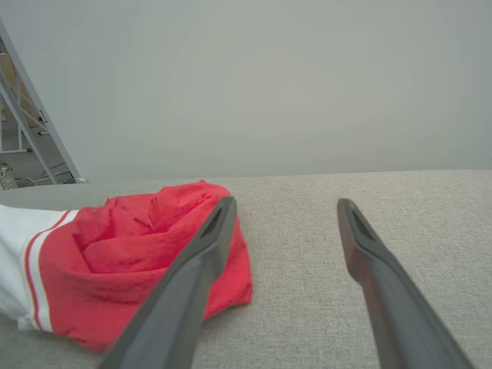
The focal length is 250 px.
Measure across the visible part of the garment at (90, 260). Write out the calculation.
True size ≈ 11.5 cm
Opposite edges: (86, 207), (98, 350)
Size in the image = √((98 - 86)² + (350 - 207)²) = 144 px
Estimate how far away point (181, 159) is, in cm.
69.3
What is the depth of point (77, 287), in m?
0.169
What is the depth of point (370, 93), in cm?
54.9
